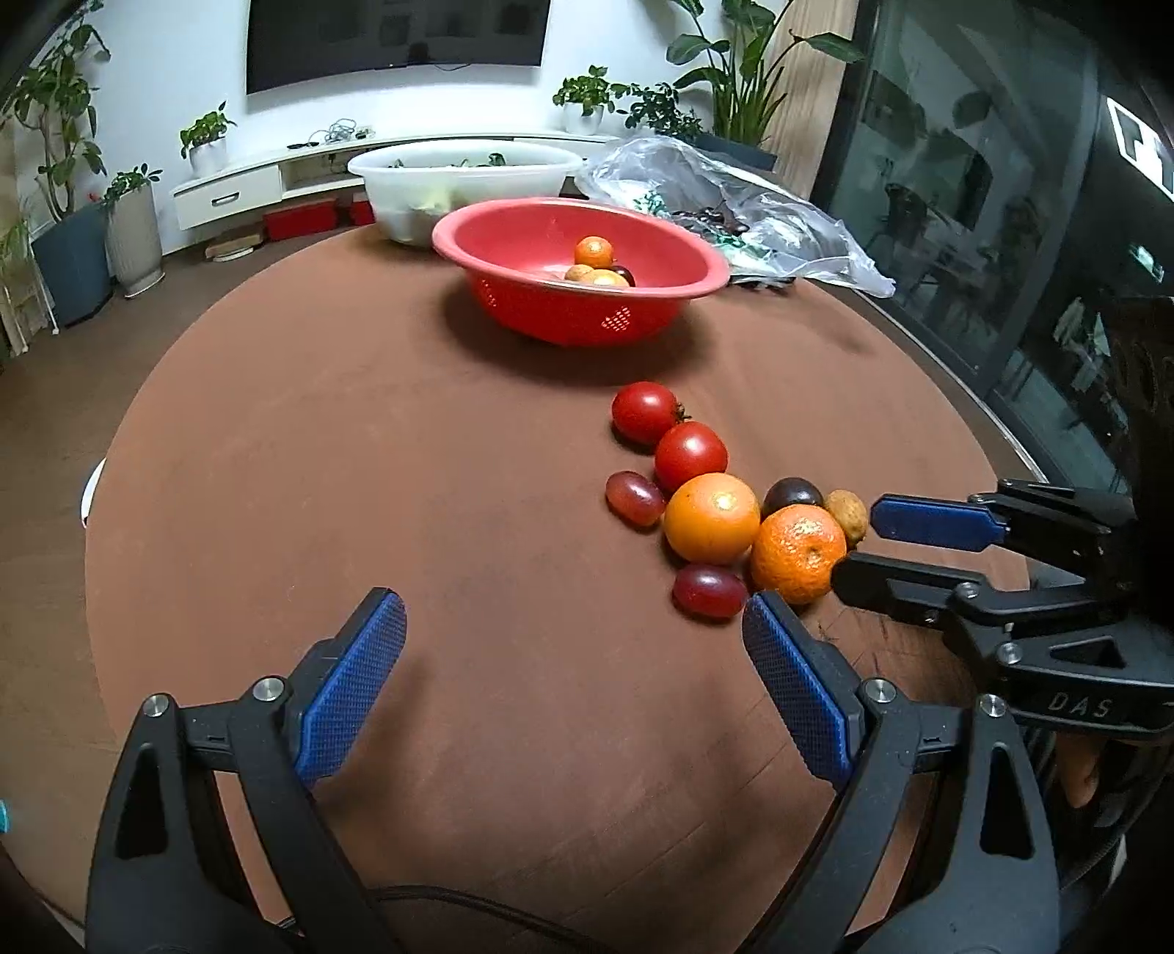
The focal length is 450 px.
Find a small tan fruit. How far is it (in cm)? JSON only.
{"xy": [850, 511], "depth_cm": 20.2}
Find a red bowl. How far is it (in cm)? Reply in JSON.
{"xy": [515, 246], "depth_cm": 36.7}
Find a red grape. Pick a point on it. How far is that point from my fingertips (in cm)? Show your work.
Where the fingertips would meet: at (574, 589), depth ~ 13.1 cm
Red grape: at (633, 494), depth ~ 20.7 cm
Ahead = object depth - fingertip depth = 20.7 - 13.1 = 7.6 cm
Right of the fingertips ~ 2.7 cm
Down from the fingertips ~ -2.4 cm
Total distance = sqrt(ahead**2 + right**2 + down**2) = sqrt(7.6**2 + 2.7**2 + (-2.4)**2) = 8.4 cm
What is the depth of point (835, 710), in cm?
6.7
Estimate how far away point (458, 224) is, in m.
0.303
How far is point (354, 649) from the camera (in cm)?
8.5
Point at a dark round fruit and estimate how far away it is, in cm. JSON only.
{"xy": [789, 492], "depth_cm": 20.7}
